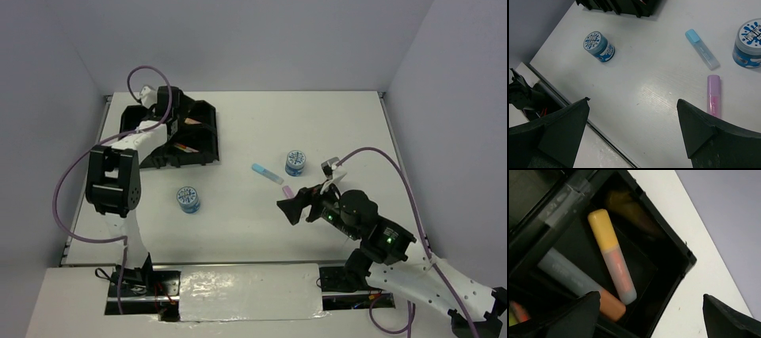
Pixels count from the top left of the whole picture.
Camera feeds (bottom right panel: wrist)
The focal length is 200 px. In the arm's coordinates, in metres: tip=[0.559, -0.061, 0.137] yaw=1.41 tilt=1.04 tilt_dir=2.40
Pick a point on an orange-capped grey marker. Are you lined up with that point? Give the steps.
Orange-capped grey marker: at (580, 281)
Spot straight below the gripper: (594, 286)
Gap right in the image ≈ -0.018 m
Gap up in the image ≈ 0.006 m
Image right, in the arm's axes = (cos(yaw), sin(yaw)) = (cos(1.41), sin(1.41)) = (0.160, 0.987)
Image up, in the arm's axes = (-sin(yaw), cos(yaw)) = (-0.987, 0.160)
Move = gap right * image right + gap up * image up = -0.018 * (0.160, 0.987) + 0.006 * (-0.987, 0.160) = (-0.009, -0.017) m
Target = tip + move = (0.559, -0.061) + (-0.009, -0.017) = (0.550, -0.078) m
Distance to move = sqrt((-0.009)^2 + (-0.017)^2) = 0.019 m
Lined up (within 0.02 m)? 0.019 < 0.02, so yes
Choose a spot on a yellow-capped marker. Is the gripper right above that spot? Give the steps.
Yellow-capped marker: at (614, 261)
Spot straight below the gripper: (594, 286)
Gap right in the image ≈ 0.025 m
Gap up in the image ≈ 0.025 m
Image right, in the arm's axes = (cos(yaw), sin(yaw)) = (cos(1.41), sin(1.41)) = (0.160, 0.987)
Image up, in the arm's axes = (-sin(yaw), cos(yaw)) = (-0.987, 0.160)
Move = gap right * image right + gap up * image up = 0.025 * (0.160, 0.987) + 0.025 * (-0.987, 0.160) = (-0.021, 0.029) m
Target = tip + move = (0.559, -0.061) + (-0.021, 0.029) = (0.538, -0.032) m
Distance to move = sqrt((-0.021)^2 + 0.029^2) = 0.036 m
Lined up (within 0.02 m)? 0.036 >= 0.02, so no
